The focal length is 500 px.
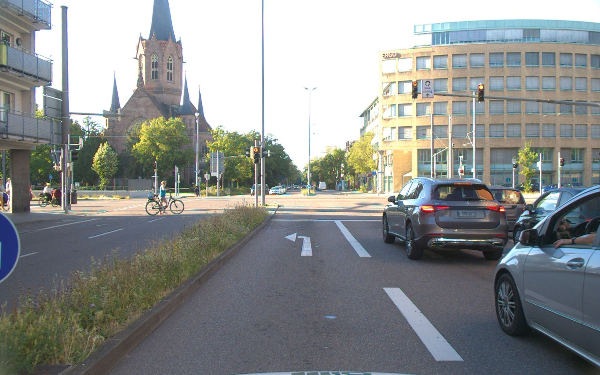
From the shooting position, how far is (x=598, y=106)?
25.4 m

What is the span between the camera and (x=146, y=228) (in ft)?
58.0

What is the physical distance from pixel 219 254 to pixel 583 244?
717 centimetres

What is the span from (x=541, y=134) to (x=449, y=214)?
253ft

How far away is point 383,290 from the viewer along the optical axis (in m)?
7.23

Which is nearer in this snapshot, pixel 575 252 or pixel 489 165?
pixel 575 252

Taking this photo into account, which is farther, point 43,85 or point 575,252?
point 43,85

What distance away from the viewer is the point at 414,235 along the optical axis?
10299 millimetres

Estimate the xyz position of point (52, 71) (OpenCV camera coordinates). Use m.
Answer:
(-13.04, -5.55, 26.06)

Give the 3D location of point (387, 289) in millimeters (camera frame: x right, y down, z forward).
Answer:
(1206, 1458, 7332)

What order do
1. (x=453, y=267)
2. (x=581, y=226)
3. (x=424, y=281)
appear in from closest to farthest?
(x=581, y=226)
(x=424, y=281)
(x=453, y=267)

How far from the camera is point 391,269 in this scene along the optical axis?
29.7 feet

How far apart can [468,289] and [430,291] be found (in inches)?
24.3

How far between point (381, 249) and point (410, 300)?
5129 mm

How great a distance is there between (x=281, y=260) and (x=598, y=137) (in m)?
22.1

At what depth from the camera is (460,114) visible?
7914 centimetres

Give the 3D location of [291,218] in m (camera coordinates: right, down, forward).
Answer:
(-0.56, 1.38, 21.38)

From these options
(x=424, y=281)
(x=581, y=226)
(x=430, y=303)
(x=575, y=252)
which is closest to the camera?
(x=575, y=252)

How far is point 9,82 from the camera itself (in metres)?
24.1

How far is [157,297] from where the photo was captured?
6.01m

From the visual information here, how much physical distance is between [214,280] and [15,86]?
21783mm

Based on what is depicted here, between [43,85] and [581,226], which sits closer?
[581,226]

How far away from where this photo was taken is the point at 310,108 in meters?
72.1
